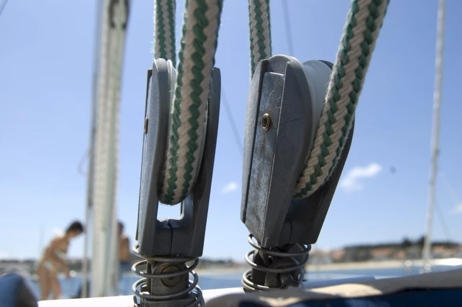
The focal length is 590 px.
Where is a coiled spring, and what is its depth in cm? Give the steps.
Pixel: (275, 266)
Edges: (243, 275), (308, 257)
Apparent span = √((308 - 243)² + (275 - 257)²) = 67 px
Physical span ≈ 3.1 cm
Distance from the camera = focal length · physical span / apparent span = 590 · 3.1 / 67 = 27.3 cm
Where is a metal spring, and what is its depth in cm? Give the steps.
Pixel: (276, 270)
Edges: (242, 276), (309, 256)
Apparent span = √((309 - 242)² + (276 - 256)²) = 70 px
Physical span ≈ 3.2 cm
Distance from the camera = focal length · physical span / apparent span = 590 · 3.2 / 70 = 27.0 cm
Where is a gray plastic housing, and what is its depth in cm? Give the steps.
Pixel: (152, 170)
Edges: (166, 62), (171, 255)
Apparent span = √((171 - 166)² + (255 - 62)²) = 193 px
Physical span ≈ 8.2 cm
Distance from the camera = focal length · physical span / apparent span = 590 · 8.2 / 193 = 25.1 cm
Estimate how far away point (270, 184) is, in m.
0.251
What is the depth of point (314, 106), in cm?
24.0
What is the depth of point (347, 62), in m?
0.227
